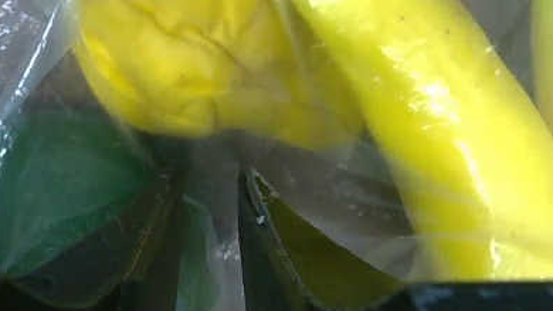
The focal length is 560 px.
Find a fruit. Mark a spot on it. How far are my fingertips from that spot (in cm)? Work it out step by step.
Where the fingertips would meet: at (206, 178), depth: about 14.9 cm
Fruit: at (481, 176), depth: about 11.0 cm
Forward = object depth - fingertip depth = 11.0 - 14.9 = -3.9 cm
Right of the fingertips: about 5.5 cm
Down from the fingertips: about -0.5 cm
Straight-line distance = sqrt(forward^2 + right^2 + down^2) = sqrt((-3.9)^2 + 5.5^2 + (-0.5)^2) = 6.8 cm
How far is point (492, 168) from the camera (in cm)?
10.9
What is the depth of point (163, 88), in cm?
12.3
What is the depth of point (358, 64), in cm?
11.8
